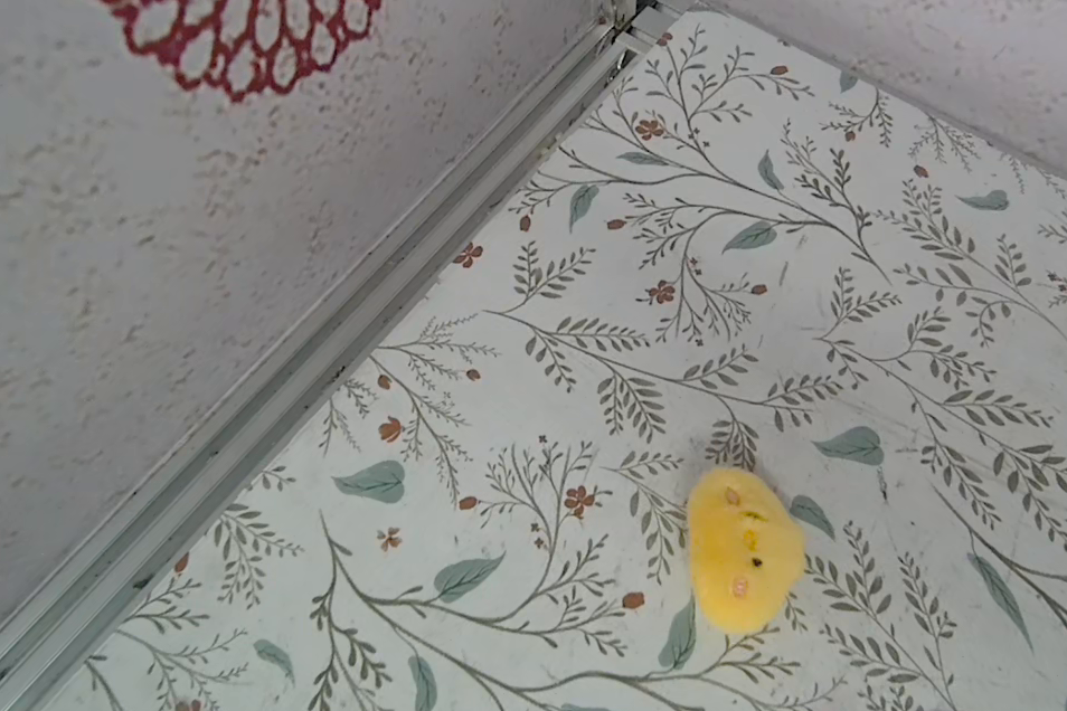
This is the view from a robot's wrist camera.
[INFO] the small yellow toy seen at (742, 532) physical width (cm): 5
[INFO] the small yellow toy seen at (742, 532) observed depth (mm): 308
